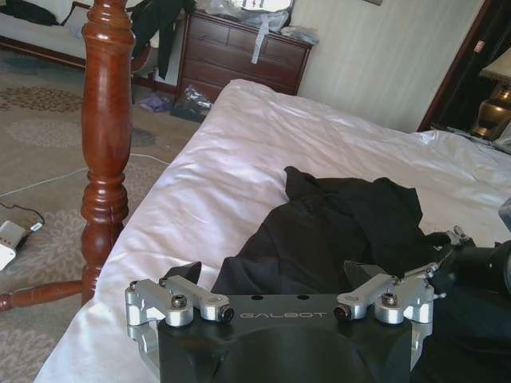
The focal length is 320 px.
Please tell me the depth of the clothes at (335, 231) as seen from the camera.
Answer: 49.4 centimetres
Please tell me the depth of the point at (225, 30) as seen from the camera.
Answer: 280.3 centimetres
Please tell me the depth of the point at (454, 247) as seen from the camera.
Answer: 41.6 centimetres
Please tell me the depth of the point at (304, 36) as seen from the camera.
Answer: 281.2 centimetres
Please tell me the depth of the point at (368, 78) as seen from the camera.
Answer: 343.0 centimetres
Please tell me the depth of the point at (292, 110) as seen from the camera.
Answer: 138.3 centimetres
